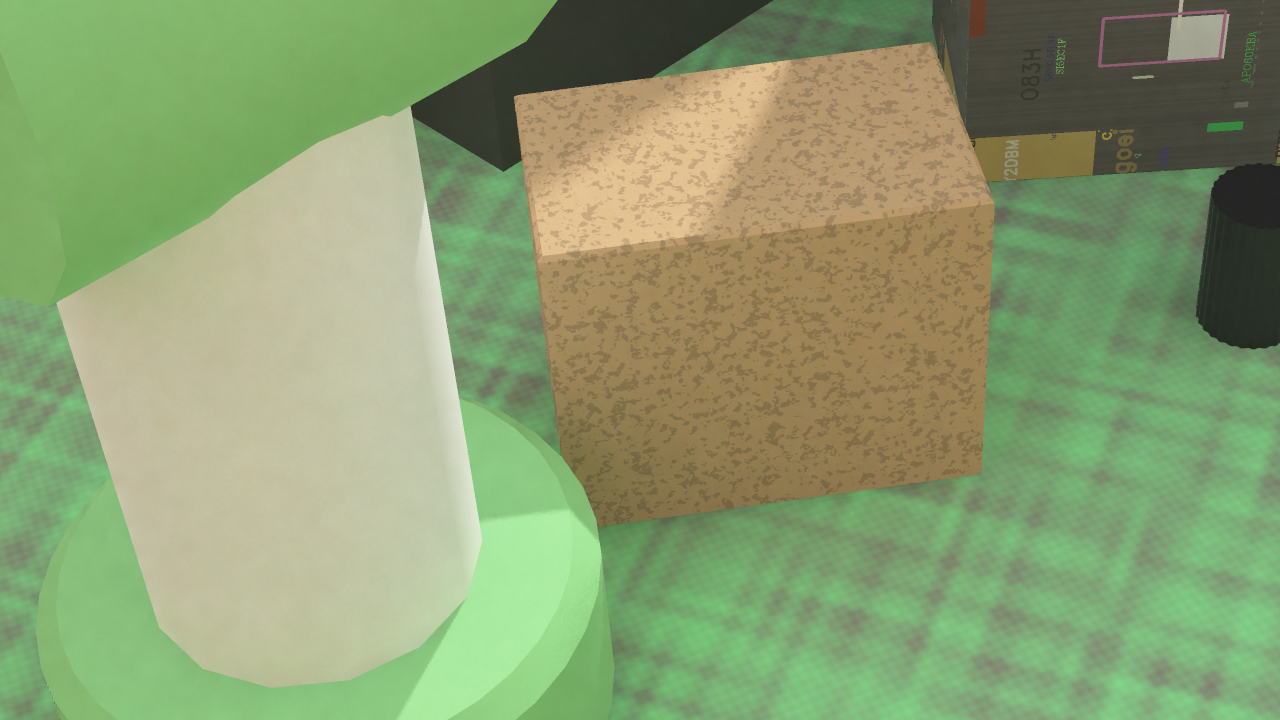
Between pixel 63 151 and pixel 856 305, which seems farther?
pixel 856 305

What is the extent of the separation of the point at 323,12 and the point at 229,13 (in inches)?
0.47

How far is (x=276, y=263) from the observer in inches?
11.07

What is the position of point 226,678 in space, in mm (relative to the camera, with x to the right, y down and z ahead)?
(-60, 46, 334)

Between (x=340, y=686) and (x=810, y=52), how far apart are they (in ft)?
0.717

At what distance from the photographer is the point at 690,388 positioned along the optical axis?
1.245ft

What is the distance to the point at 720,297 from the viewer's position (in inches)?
14.44

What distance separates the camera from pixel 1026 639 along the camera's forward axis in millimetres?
375

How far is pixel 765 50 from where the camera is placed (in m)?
0.502

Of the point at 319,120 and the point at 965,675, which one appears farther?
the point at 965,675

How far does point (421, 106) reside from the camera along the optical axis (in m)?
0.487

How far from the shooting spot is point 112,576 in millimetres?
351

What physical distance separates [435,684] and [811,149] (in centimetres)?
10.8

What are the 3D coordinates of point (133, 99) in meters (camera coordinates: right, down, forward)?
(-0.054, -0.028, 0.243)

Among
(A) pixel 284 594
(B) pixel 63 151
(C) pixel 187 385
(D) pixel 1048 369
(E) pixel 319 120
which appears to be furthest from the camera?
(D) pixel 1048 369

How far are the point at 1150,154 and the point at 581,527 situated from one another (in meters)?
0.166

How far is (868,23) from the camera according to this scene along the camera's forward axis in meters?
0.507

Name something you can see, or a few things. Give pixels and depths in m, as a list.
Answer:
- box (761, 281): 0.366 m
